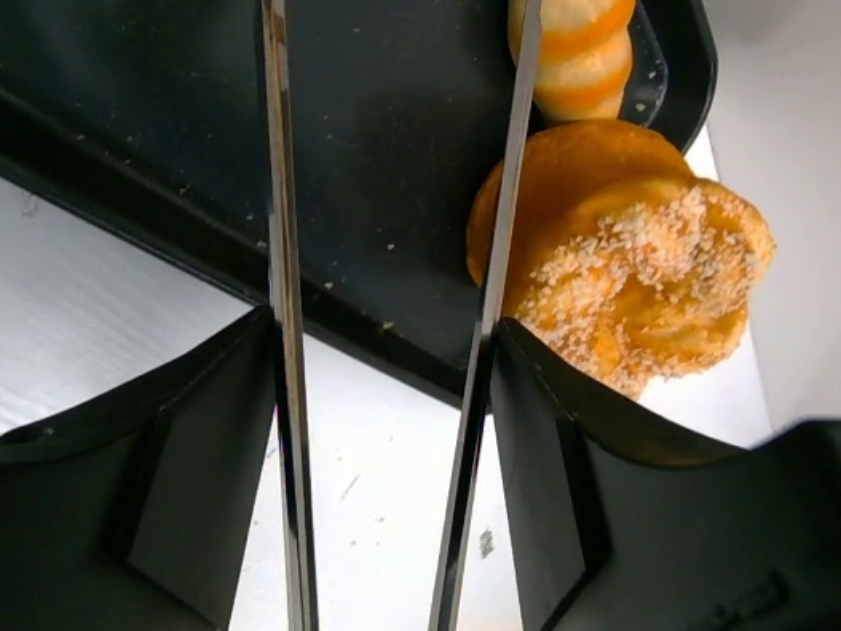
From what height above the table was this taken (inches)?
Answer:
7.8in
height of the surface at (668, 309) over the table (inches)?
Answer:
3.4in
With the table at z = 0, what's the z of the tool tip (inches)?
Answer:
3.8in
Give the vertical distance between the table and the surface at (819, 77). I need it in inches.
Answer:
2.9in
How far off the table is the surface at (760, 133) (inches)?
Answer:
1.5in
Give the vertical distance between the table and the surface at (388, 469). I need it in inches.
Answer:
0.0in
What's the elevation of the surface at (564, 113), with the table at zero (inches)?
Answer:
0.8in
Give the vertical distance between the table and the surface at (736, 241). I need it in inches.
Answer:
4.2in
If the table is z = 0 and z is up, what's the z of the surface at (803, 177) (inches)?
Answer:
2.4in
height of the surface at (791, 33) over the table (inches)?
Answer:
2.4in
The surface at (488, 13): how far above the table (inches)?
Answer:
0.0in
